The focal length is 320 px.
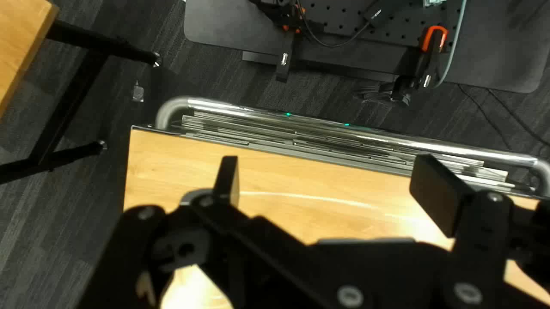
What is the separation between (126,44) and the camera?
3.474ft

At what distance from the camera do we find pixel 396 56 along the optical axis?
49.1 centimetres

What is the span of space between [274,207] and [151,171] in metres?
0.203

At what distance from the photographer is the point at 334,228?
1.635 ft

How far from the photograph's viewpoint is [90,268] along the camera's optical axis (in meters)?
1.559

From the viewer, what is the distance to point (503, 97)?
127.9 cm

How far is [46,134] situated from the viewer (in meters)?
1.009

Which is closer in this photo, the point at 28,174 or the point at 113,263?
the point at 113,263

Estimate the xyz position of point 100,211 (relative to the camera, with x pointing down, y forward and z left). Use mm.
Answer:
(264, 1501, 837)

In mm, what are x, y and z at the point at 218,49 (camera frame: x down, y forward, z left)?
(-446, 1319, 243)

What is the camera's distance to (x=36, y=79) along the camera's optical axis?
4.609 ft

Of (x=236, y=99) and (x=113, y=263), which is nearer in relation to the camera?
(x=113, y=263)

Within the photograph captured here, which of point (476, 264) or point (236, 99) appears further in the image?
point (236, 99)

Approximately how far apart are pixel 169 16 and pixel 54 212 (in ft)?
3.524

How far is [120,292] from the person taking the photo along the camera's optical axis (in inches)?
2.83

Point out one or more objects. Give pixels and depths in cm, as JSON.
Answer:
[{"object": "metal handle bar", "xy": [343, 131], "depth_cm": 49.7}]

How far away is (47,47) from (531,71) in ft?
5.542

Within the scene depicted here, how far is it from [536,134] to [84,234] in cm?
205.1
